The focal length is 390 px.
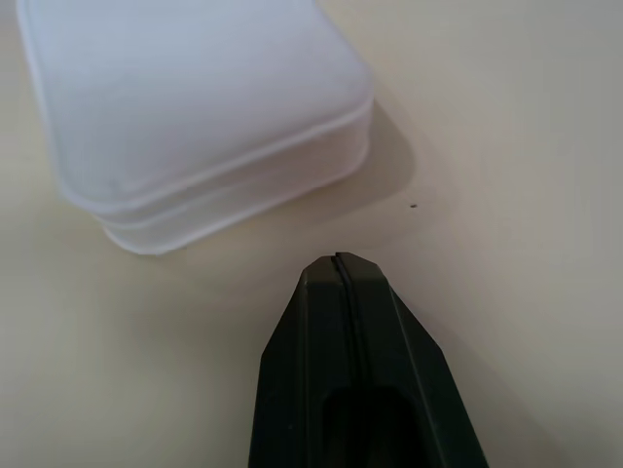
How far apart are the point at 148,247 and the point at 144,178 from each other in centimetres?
2.6

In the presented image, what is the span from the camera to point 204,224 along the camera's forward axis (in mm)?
103

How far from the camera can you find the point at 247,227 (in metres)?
0.103

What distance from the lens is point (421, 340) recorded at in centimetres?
6.5

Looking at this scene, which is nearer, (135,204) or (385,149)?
(135,204)

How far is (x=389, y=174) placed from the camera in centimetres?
11.1

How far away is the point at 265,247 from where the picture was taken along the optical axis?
10.0 centimetres

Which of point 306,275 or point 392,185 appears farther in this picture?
point 392,185

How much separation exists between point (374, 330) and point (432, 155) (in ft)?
0.228

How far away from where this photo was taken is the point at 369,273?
7.7 centimetres

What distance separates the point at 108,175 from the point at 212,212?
26mm

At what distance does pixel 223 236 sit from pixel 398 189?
50 mm

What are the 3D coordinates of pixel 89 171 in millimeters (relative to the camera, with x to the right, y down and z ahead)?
(-45, -13, 79)

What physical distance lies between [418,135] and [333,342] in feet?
0.258

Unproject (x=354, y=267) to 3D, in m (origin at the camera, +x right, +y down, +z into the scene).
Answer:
(0.010, 0.007, 0.080)

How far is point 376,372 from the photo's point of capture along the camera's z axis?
0.189 feet

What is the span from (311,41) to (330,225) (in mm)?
46

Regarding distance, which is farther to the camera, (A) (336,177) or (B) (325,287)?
(A) (336,177)

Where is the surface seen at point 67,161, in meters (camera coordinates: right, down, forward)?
(-0.050, -0.015, 0.080)

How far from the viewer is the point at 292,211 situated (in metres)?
0.105

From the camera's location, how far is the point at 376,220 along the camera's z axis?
0.342ft
